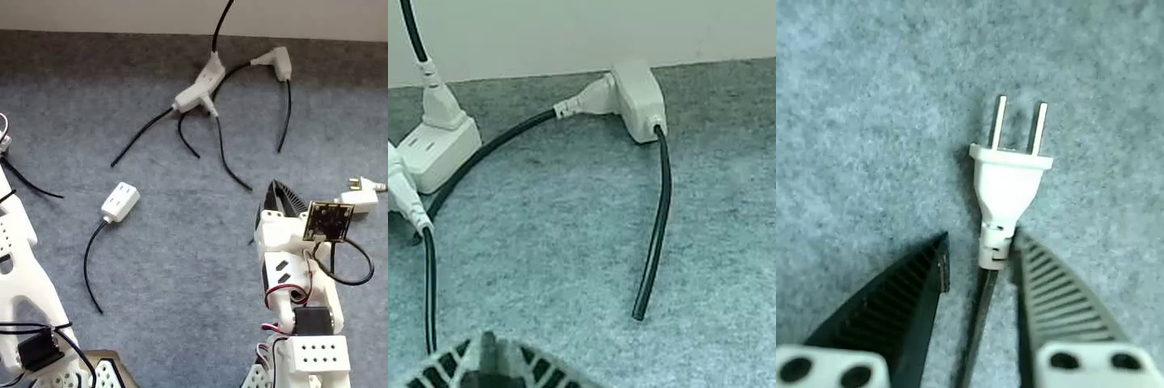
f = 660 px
- How far off is the spot at 757,208 from whoever took this picture?
Options: 67 millimetres | 319 millimetres | 147 millimetres | 695 millimetres
- 319 millimetres
- Depth of the spot at 771,16 from the viewer?
Options: 1089 millimetres | 1733 millimetres | 685 millimetres | 431 millimetres
- 431 millimetres
- Could you work out the distance between the spot at 561,213 and the spot at 529,381?
Options: 217 millimetres | 116 millimetres
- 217 millimetres
- I need to know which of the spot at 602,236 and the spot at 529,381 is farther from the camera.
Options: the spot at 529,381 | the spot at 602,236
- the spot at 602,236
- Determine whether the spot at 428,28 is positioned at a distance of less than 700 millimetres from the camera.
Options: Yes | No
- Yes
- How far is the spot at 603,366 to the spot at 771,16?
Options: 510 millimetres | 278 millimetres | 152 millimetres
- 278 millimetres
